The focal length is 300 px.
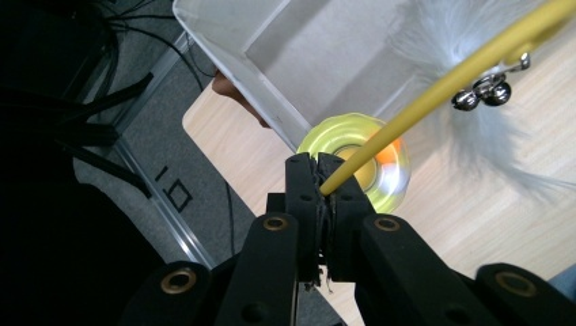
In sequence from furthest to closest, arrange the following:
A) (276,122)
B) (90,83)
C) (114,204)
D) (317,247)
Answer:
(90,83)
(114,204)
(276,122)
(317,247)

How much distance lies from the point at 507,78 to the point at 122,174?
1.42 m

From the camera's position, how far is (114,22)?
56.44 inches

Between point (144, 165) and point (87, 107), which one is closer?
point (87, 107)

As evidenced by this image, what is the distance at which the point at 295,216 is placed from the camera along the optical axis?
0.283ft

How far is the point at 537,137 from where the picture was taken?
1.337ft

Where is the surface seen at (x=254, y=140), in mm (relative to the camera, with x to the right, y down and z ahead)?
(-62, -42, 547)

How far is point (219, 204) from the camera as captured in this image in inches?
50.38

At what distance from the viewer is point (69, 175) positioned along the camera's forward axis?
1.38m

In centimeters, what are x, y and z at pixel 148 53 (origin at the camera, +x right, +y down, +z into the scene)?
(-65.3, -51.4, 137.5)

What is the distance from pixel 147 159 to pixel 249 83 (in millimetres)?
1188

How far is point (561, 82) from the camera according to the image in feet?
1.30

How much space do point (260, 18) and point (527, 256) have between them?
551 mm

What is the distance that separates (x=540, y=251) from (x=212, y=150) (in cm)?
54.9

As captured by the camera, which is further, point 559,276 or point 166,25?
point 166,25

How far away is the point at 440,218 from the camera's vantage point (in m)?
0.45

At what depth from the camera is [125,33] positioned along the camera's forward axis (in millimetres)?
1418
